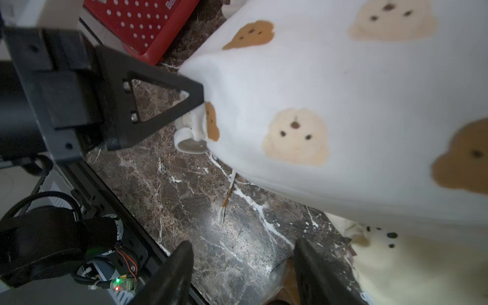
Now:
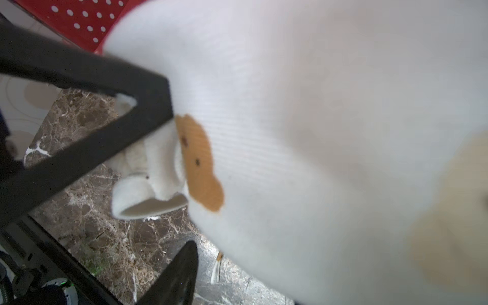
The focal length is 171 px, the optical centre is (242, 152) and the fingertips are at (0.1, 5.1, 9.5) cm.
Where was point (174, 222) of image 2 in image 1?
[191, 185]
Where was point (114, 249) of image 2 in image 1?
[148, 200]
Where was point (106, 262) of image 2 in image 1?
[142, 208]
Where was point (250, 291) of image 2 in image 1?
[240, 239]
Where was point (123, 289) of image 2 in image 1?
[153, 227]
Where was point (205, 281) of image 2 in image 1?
[210, 229]
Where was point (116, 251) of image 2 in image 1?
[149, 201]
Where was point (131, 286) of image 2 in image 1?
[158, 227]
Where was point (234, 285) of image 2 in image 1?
[229, 234]
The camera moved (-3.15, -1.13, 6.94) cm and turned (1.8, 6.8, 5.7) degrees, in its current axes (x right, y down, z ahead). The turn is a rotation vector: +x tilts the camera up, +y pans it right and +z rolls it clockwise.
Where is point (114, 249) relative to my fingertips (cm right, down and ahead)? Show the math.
Same point in image 1: (148, 200)
Lens distortion: small
With the camera's turn undone = (148, 200) rotated by (-1.8, -6.8, -5.7) degrees = (125, 221)
Shift in y = 221 - 249 = -28 px
Pixels from centre = 221 - 152 = 69 px
Depth = (focal length * move down - pixels from centre * move ahead) / shift = (171 * (-1.13) - 69 * 6.94) / (-28) = (-193.23 - 478.86) / (-28) = -672.09 / (-28) = 24.0 cm
Right of the camera ≈ -18.0 cm
Down from the camera ≈ 12.8 cm
Offset = (right, down, depth) - fingertips = (-18.0, 12.8, 24.0) - (0.1, 5.1, 9.5) = (-18.1, 7.7, 14.5) cm
Between the fingers? no
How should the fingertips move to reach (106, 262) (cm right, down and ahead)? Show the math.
Same point in image 1: (142, 208)
Lens distortion: small
With the camera's turn undone = (142, 208) rotated by (-1.8, -6.8, -5.7) degrees = (118, 231)
Shift in y = 231 - 262 = -31 px
Pixels from centre = 231 - 152 = 79 px
Depth = (focal length * move down - pixels from centre * move ahead) / shift = (171 * (-1.13) - 79 * 6.94) / (-31) = (-193.23 - 548.26) / (-31) = -741.49 / (-31) = 23.9 cm
Right of the camera ≈ -19.1 cm
Down from the camera ≈ 14.5 cm
Offset = (right, down, depth) - fingertips = (-19.1, 14.5, 23.9) - (0.1, 5.1, 9.5) = (-19.2, 9.4, 14.4) cm
Between the fingers? no
